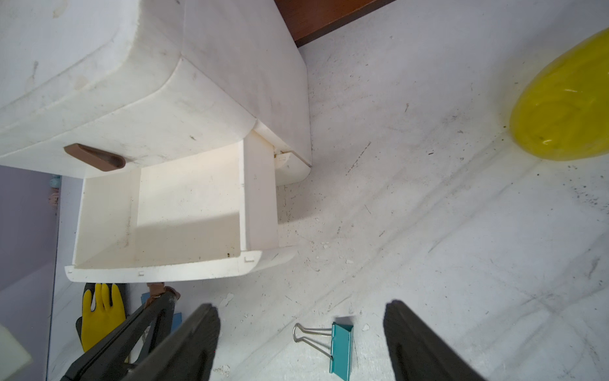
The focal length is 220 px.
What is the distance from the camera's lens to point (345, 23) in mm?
348

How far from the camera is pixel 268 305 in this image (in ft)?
1.053

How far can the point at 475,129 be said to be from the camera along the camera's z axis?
0.269 m

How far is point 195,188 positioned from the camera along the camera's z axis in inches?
11.41

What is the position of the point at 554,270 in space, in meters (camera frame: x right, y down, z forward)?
(0.249, 0.075, 0.226)

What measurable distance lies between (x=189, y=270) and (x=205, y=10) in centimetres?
18.2

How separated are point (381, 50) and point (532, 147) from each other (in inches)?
8.49

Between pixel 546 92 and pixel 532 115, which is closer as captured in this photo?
pixel 546 92

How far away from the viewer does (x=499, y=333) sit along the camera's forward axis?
23.2 cm

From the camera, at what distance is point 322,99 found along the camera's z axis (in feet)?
1.134

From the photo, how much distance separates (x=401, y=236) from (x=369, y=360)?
0.144 metres

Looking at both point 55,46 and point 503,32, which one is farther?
point 503,32

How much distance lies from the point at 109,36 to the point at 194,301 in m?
0.370

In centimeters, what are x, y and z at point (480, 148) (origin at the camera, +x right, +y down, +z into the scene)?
(20.7, -4.6, 26.4)

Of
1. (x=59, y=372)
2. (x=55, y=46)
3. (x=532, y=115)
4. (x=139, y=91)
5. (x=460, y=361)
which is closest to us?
(x=460, y=361)

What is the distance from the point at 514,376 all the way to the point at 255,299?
11.82 inches

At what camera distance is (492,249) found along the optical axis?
0.803 feet

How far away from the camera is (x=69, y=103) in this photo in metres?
0.121

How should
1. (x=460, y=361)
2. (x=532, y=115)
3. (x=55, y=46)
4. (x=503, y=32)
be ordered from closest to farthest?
(x=460, y=361), (x=55, y=46), (x=532, y=115), (x=503, y=32)

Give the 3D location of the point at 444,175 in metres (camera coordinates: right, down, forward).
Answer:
(0.170, -0.017, 0.272)

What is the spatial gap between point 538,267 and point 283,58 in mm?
349

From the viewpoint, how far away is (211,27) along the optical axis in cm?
14.4

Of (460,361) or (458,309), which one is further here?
(458,309)
